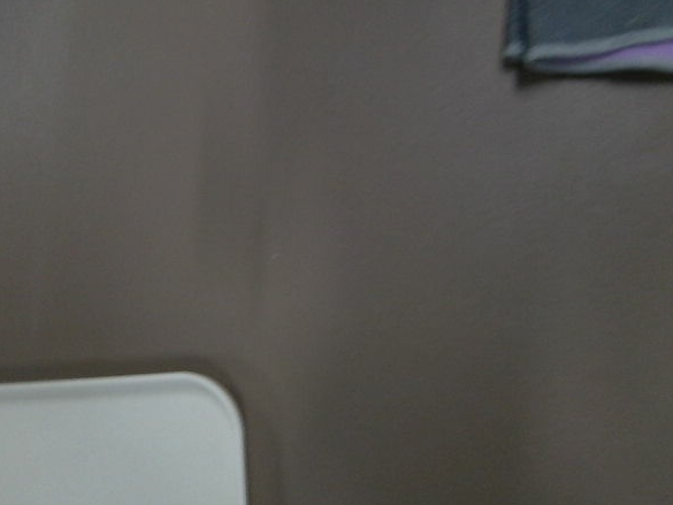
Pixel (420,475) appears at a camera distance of 26.2 centimeters.
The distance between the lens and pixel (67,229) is 32.3 centimeters.
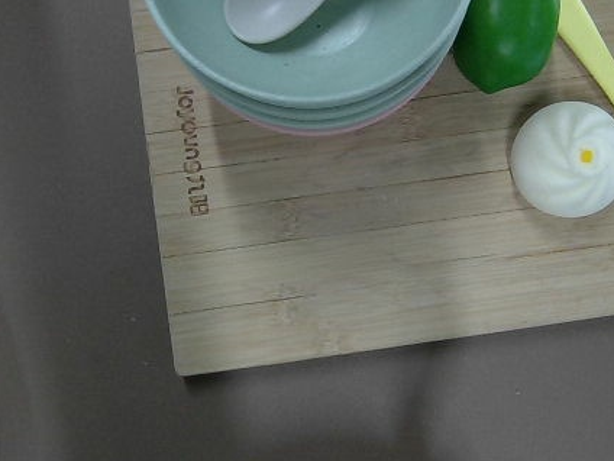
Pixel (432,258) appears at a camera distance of 35.4 centimeters.
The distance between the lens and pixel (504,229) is 35.2 centimeters.
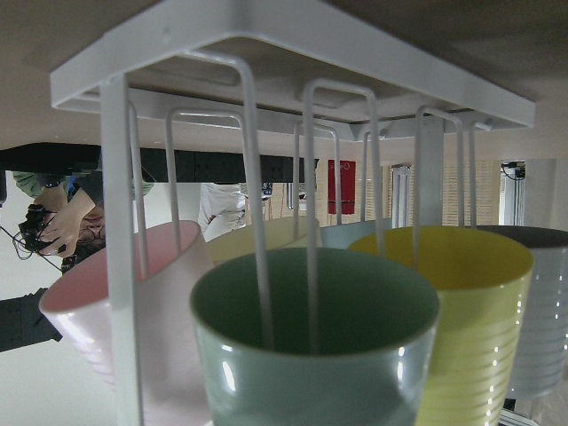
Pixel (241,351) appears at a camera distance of 9.9 centimeters.
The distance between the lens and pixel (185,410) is 18.2 centimeters.
